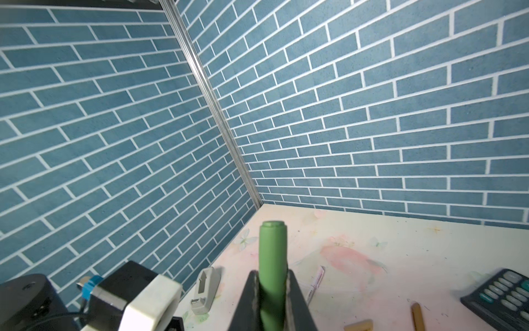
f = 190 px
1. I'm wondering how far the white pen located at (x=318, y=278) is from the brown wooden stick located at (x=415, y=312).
roughly 20.9 cm
